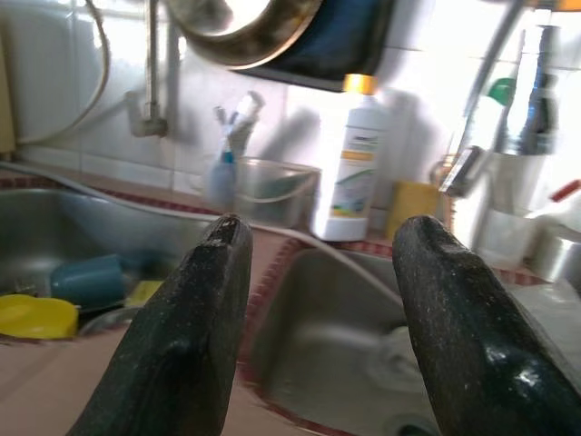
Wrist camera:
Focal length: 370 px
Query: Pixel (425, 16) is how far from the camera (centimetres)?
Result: 50.1 cm.
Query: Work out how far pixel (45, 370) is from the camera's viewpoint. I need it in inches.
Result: 9.2 in.
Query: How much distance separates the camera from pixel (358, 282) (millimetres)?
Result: 516 mm.
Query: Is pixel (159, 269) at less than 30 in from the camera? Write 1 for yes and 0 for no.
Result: 1
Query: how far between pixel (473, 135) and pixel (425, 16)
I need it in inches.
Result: 7.0 in.
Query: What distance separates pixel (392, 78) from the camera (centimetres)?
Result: 52.6 cm.
